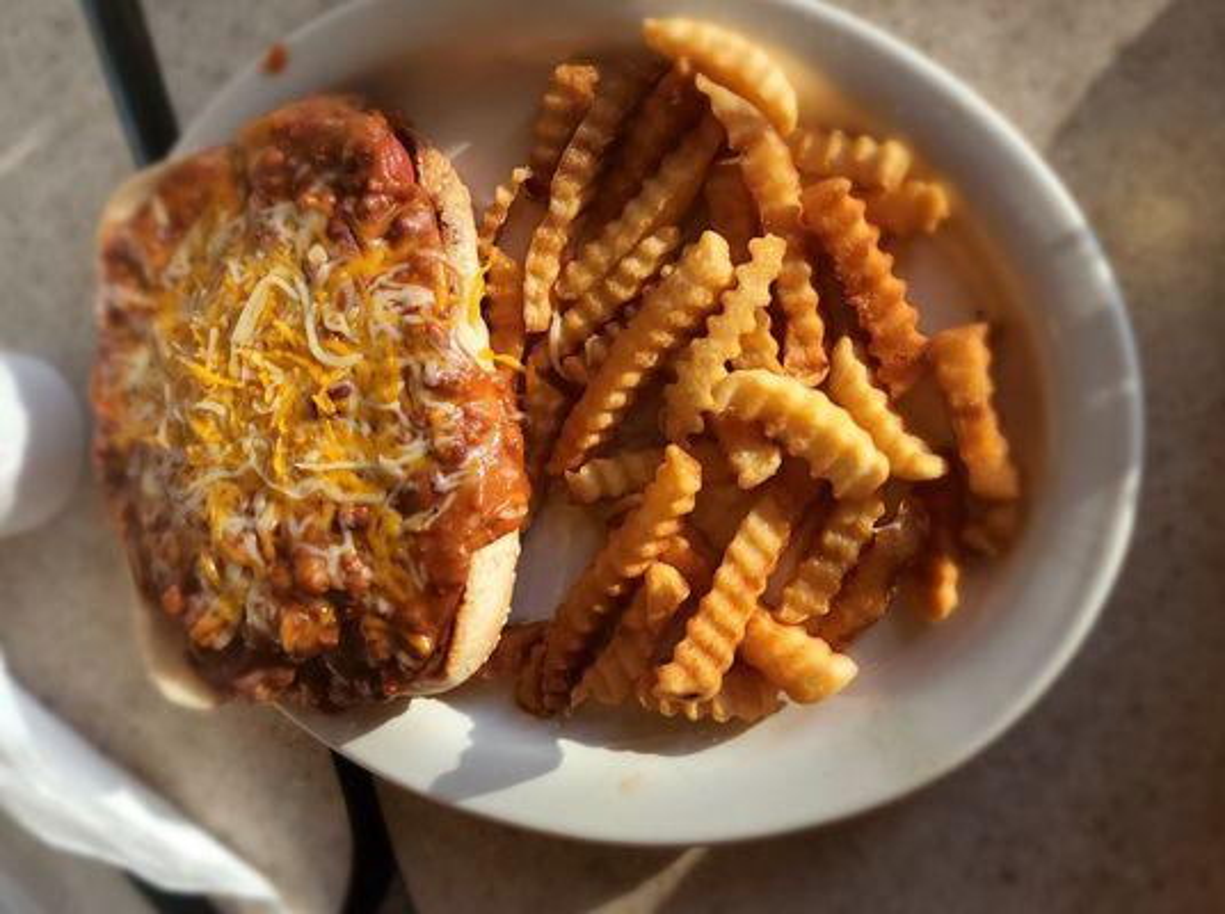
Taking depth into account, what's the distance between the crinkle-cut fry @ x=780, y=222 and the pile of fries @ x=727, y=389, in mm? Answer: 47 mm.
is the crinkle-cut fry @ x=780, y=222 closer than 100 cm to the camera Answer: Yes.
